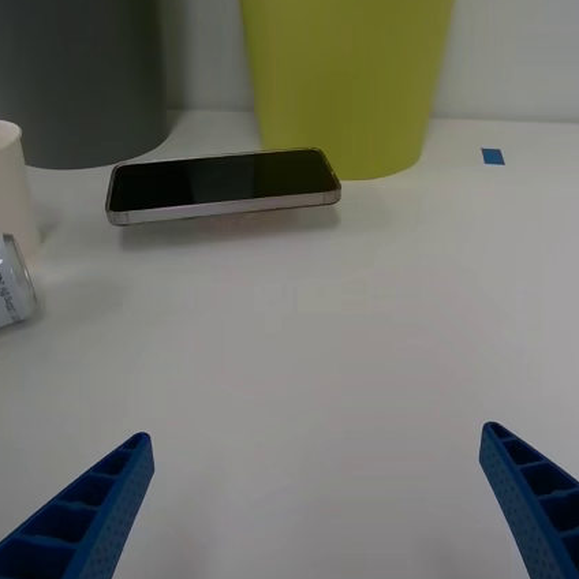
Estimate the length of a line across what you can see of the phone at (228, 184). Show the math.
Real span ≈ 16.0 cm
Endpoints: (108, 196), (333, 174)
Span in pixels = √((333 − 108)² + (196 − 174)²) = 226 px
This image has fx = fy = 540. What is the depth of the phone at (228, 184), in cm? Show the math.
Distance = focal length × real span ÷ span in pixels = 540 × 16.0 ÷ 226 = 38.2 cm
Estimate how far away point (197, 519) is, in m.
0.220
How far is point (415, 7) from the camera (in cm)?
39.5
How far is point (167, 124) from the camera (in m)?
0.561
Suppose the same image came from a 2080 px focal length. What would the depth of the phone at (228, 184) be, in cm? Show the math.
Distance = focal length × real span ÷ span in pixels = 2080 × 16.0 ÷ 226 = 147.3 cm
